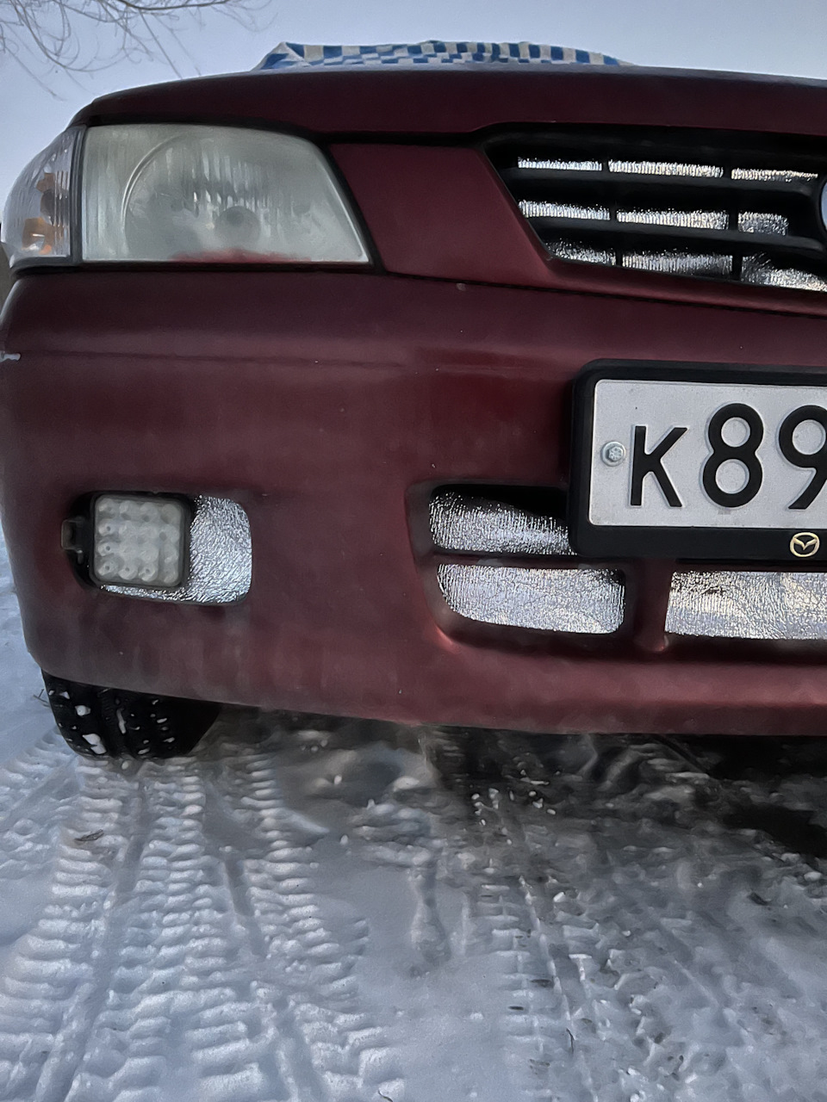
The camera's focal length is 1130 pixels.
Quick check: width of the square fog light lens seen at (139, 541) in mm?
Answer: 82 mm
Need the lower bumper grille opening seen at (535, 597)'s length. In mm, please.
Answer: 157 mm
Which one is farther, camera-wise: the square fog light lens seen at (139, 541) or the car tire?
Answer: The car tire
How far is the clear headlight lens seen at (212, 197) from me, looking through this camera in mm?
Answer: 964 mm
